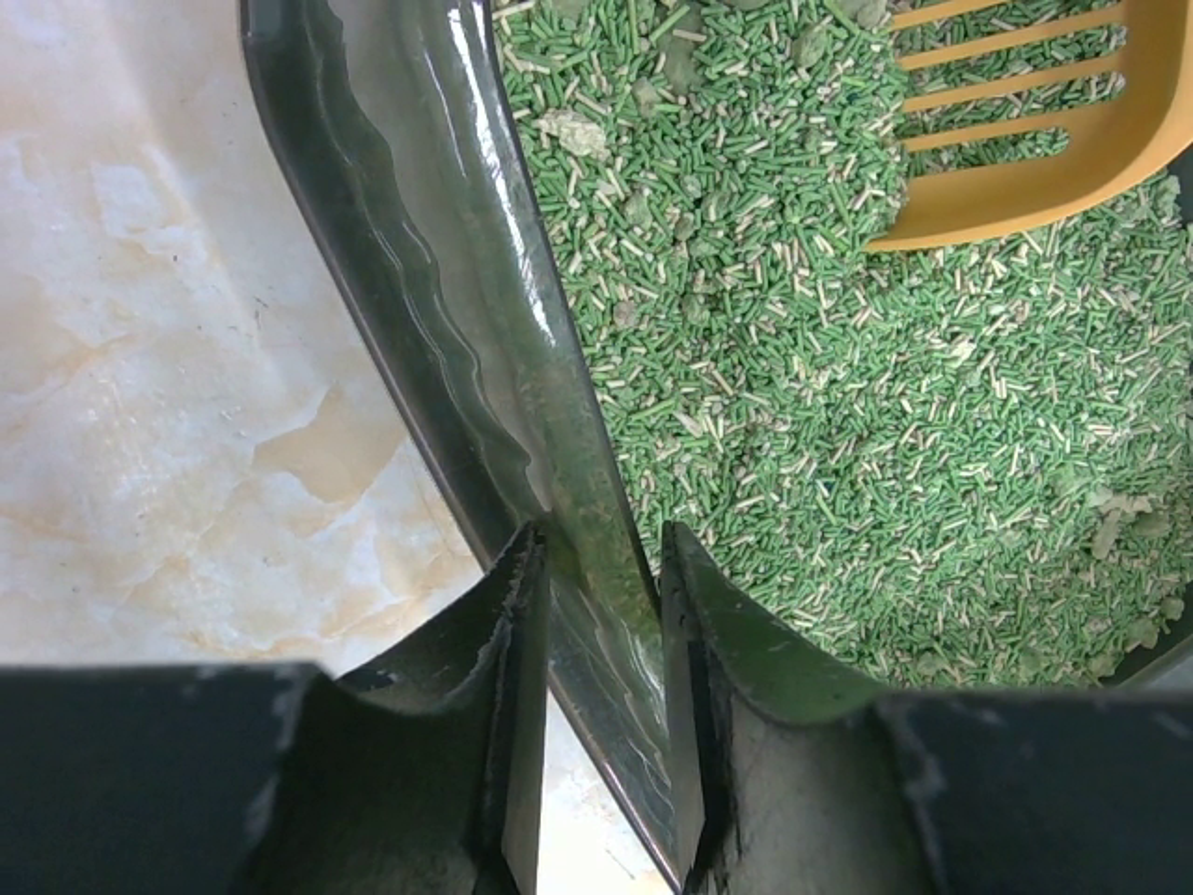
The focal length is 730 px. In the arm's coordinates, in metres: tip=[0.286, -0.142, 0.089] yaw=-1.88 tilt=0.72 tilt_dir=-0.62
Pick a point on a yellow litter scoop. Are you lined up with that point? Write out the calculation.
Yellow litter scoop: at (1124, 138)
Where the gripper would land if lowered straight down: (610, 542)
Gap right in the picture ≈ 0.129 m
Gap up in the picture ≈ 0.086 m
Picture right, in the arm's axes = (cos(yaw), sin(yaw)) = (cos(-1.88), sin(-1.88)) = (-0.304, -0.953)
Picture up, in the arm's axes = (-sin(yaw), cos(yaw)) = (0.953, -0.304)
Move = gap right × picture right + gap up × picture up = 0.129 × (-0.304, -0.953) + 0.086 × (0.953, -0.304) = (0.043, -0.149) m
New position = tip + move = (0.286, -0.142) + (0.043, -0.149) = (0.329, -0.291) m
Length of the move = √(0.043² + (-0.149)²) = 0.155 m
Lined up (within 0.02 m)? 0.155 ≥ 0.02, so no
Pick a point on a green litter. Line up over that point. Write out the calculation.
Green litter: at (925, 448)
Where the gripper would land if lowered straight down: (610, 542)
Gap right in the picture ≈ 0.120 m
Gap up in the picture ≈ 0.002 m
Picture right, in the arm's axes = (cos(yaw), sin(yaw)) = (cos(-1.88), sin(-1.88)) = (-0.304, -0.953)
Picture up, in the arm's axes = (-sin(yaw), cos(yaw)) = (0.953, -0.304)
Move = gap right × picture right + gap up × picture up = 0.120 × (-0.304, -0.953) + 0.002 × (0.953, -0.304) = (-0.035, -0.115) m
New position = tip + move = (0.286, -0.142) + (-0.035, -0.115) = (0.251, -0.257) m
Length of the move = √((-0.035)² + (-0.115)²) = 0.120 m
Lined up before moving (within 0.02 m)? 0.120 ≥ 0.02, so no
